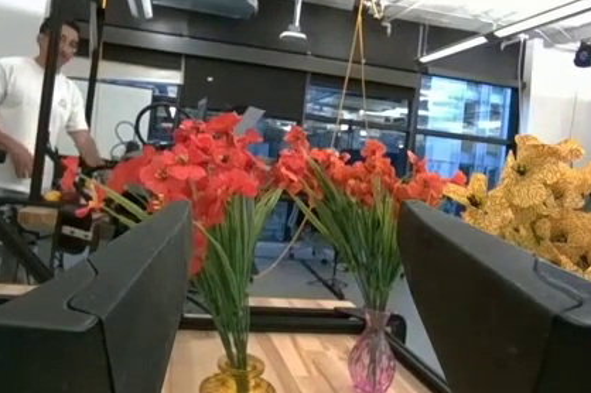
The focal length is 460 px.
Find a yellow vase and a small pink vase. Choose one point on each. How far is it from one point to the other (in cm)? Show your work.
Yellow vase: at (232, 378), depth ≈ 41.9 cm
Small pink vase: at (371, 362), depth ≈ 58.3 cm
Difference across the image ≈ 17.9 cm
Depth difference = 58.3 - 41.9 = 16.4 cm
Distance = sqrt(difference across the image^2 + depth difference^2) = sqrt(17.9^2 + 16.4^2) = 24.3 cm
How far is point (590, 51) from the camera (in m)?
4.11
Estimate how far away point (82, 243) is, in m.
0.61
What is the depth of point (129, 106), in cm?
400.2
